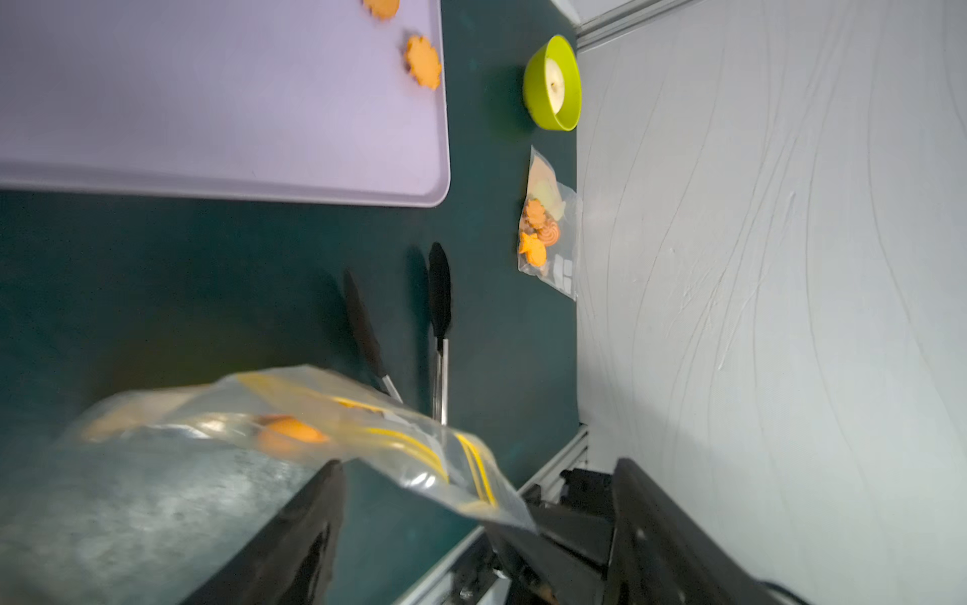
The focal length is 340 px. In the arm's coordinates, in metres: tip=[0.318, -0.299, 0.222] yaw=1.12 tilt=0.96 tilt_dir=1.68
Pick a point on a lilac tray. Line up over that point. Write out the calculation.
Lilac tray: pixel (253, 99)
Where the gripper would land: (237, 369)
Offset right in the picture: about 0.009 m
Offset up in the picture: about 0.171 m
Picture right, in the arm's axes = (cos(yaw), sin(yaw)) = (cos(1.12), sin(1.12)) = (0.436, 0.900)
Picture up, in the arm's axes = (-sin(yaw), cos(yaw)) = (-0.900, 0.436)
Move = offset right * picture right + offset up * picture up = 0.009 * (0.436, 0.900) + 0.171 * (-0.900, 0.436) = (-0.150, 0.083) m
Goal = tip + move = (0.318, -0.299) + (-0.150, 0.083) = (0.168, -0.216) m
Length of the move = sqrt((-0.150)^2 + 0.083^2) = 0.171 m
Lined up already (within 0.02 m)? 0.171 >= 0.02, so no
